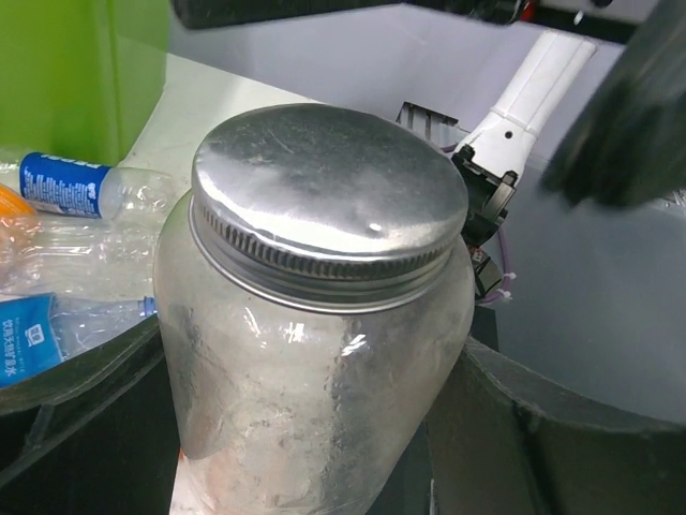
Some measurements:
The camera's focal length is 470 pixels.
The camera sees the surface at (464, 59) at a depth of 0.693 m.
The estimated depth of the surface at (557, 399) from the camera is 0.078 m.
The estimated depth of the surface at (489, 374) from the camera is 0.091 m.
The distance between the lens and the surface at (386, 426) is 0.092 m.
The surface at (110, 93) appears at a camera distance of 0.431 m.
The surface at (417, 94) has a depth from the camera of 0.741 m.
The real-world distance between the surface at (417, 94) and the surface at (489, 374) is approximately 0.713 m.
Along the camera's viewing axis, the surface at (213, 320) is 0.079 m out.
